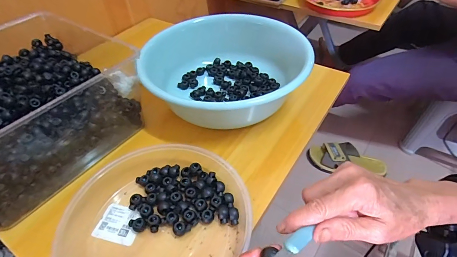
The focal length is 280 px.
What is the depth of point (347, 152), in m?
0.995
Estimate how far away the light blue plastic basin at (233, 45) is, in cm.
53.5
